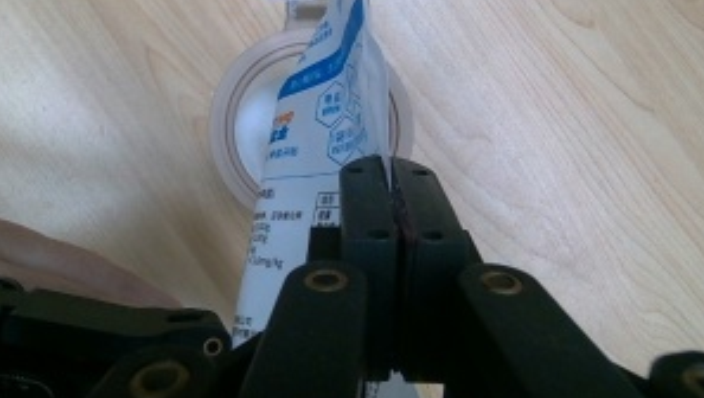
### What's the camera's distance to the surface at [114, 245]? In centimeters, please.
About 27.6 cm.

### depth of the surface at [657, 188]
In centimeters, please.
About 31.8 cm.

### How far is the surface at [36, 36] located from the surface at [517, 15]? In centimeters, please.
About 27.1 cm.

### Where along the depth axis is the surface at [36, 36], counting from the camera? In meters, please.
About 0.269 m.

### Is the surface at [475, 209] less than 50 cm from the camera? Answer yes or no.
Yes.

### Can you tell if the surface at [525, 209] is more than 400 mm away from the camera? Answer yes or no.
No.

